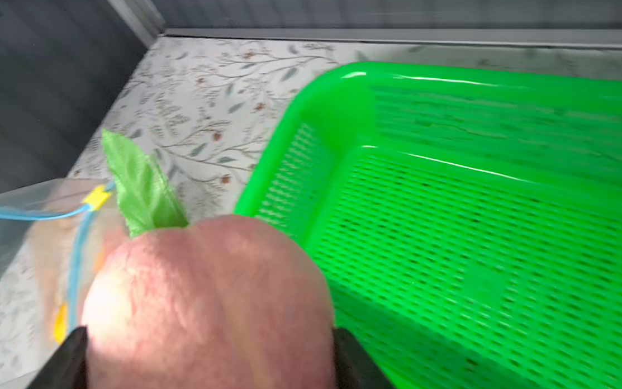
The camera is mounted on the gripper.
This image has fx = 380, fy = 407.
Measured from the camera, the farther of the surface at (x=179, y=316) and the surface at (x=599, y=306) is the surface at (x=599, y=306).
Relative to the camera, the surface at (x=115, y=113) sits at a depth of 25.5 inches.
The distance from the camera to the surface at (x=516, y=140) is 14.5 inches.
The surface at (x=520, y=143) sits 14.5 inches from the camera.
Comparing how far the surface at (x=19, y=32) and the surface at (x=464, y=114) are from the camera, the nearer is the surface at (x=464, y=114).
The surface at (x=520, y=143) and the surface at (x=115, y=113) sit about 24.3 inches from each other.
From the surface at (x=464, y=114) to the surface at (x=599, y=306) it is 6.1 inches.
